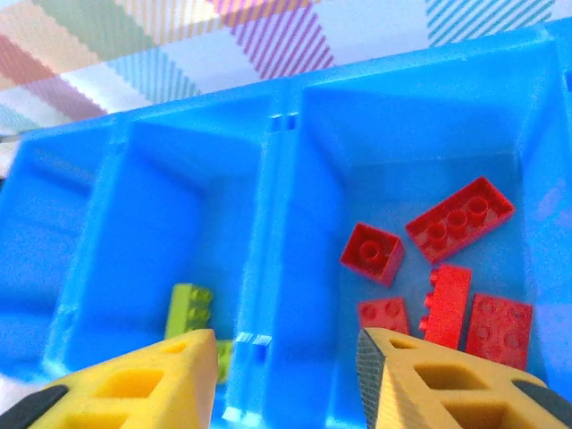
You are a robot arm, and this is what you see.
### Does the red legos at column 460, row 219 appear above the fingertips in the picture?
Yes.

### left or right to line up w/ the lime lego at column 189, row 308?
Left, no doubt.

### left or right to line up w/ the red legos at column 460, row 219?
Right, no doubt.

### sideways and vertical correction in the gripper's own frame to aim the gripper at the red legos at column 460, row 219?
The gripper should go 12.5 centimeters to the right and 3.9 centimeters down.

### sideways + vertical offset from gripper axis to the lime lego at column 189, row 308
The in-plane displacement from the gripper axis to the lime lego at column 189, row 308 amounts to 8.2 centimeters to the left and 13.3 centimeters down.

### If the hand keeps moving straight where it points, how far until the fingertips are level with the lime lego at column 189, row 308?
Approximately 16.7 centimeters.

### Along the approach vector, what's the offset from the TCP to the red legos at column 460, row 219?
15.4 centimeters from the fingertips.

